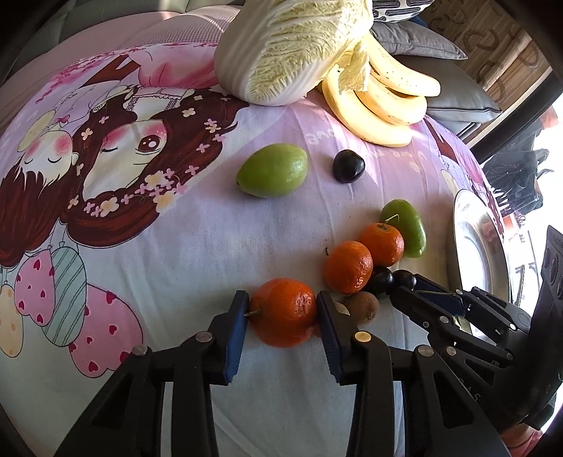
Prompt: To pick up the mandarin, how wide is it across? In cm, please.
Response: 3.1 centimeters

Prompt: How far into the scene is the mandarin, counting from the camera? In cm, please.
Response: 10.3 centimeters

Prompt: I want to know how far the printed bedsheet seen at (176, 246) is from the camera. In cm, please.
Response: 12.8 centimeters

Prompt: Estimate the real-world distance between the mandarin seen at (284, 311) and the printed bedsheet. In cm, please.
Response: 8.0 centimeters

